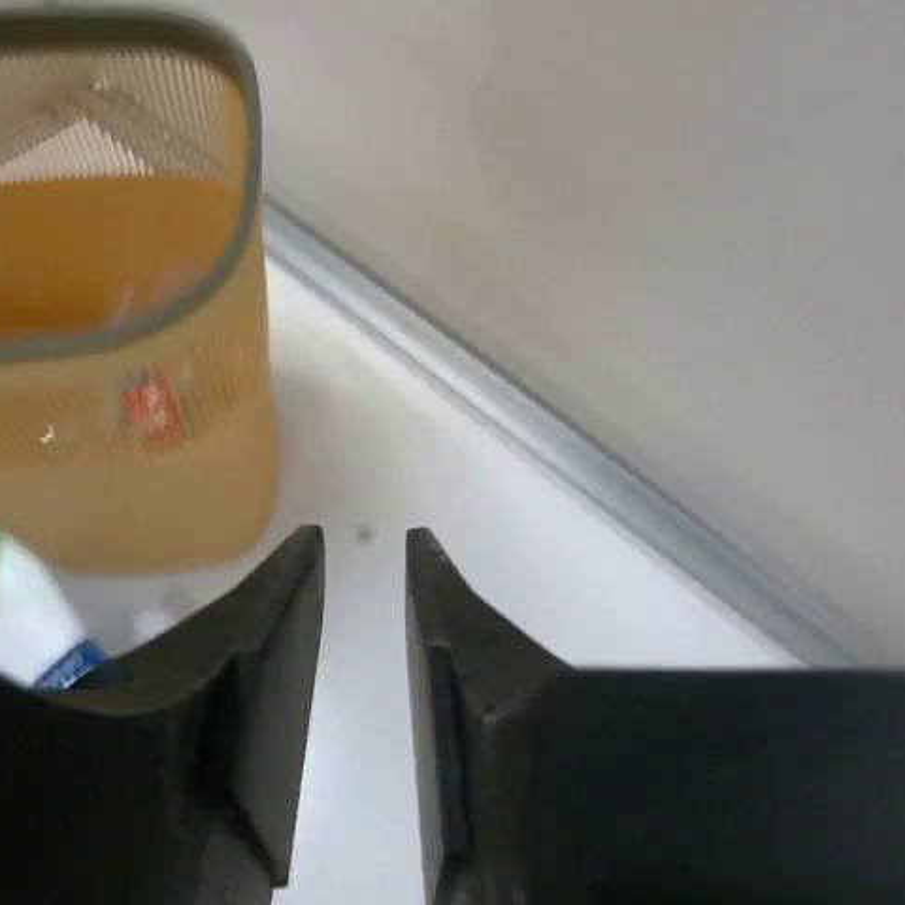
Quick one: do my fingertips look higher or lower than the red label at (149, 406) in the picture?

Lower

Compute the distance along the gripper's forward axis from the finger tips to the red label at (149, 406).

Roughly 15.7 cm

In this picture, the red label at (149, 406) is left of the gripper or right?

Left

